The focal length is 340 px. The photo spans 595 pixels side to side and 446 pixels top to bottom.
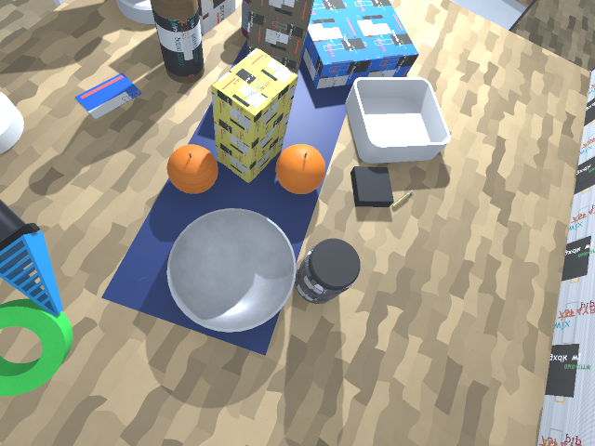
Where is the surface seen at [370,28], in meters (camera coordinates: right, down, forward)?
(0.136, -0.363, 0.642)

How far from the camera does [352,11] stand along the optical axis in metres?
0.651

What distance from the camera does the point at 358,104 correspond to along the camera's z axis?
22.81 inches

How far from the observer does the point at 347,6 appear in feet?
2.146

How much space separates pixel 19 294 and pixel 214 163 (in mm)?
293

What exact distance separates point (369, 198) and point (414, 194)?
0.096 metres

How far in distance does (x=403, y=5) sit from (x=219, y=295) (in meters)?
0.749

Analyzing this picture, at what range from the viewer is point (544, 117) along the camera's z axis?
0.716 m

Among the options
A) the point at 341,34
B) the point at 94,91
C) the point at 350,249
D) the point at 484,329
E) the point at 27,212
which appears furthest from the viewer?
the point at 341,34

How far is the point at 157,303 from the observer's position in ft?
1.483

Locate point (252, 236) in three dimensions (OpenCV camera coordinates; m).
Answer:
(-0.065, 0.019, 0.494)

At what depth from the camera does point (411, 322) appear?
502mm

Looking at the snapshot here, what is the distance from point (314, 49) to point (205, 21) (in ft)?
0.673

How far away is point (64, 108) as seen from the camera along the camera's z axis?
1.755 ft

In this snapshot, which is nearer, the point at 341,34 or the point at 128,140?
the point at 128,140

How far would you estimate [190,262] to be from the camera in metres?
0.464

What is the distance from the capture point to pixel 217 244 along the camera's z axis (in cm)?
48.7

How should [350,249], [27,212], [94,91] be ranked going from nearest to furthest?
[350,249] → [27,212] → [94,91]

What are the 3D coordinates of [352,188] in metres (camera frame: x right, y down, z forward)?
(0.091, -0.058, 0.568)

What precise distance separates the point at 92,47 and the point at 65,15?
8.8 centimetres

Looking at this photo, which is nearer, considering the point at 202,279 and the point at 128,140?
the point at 202,279

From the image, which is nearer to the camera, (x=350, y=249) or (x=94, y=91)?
(x=350, y=249)

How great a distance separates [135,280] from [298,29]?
44.7 centimetres
